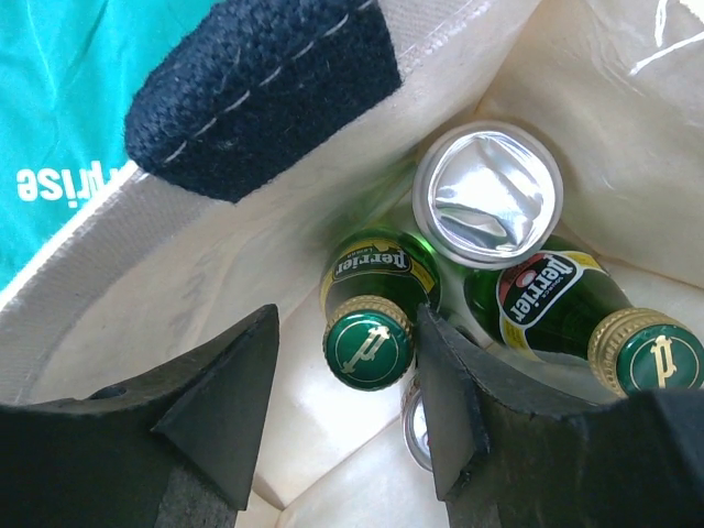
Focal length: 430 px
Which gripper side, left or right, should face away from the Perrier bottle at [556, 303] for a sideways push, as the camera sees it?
left
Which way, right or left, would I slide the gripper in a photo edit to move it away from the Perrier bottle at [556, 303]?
left
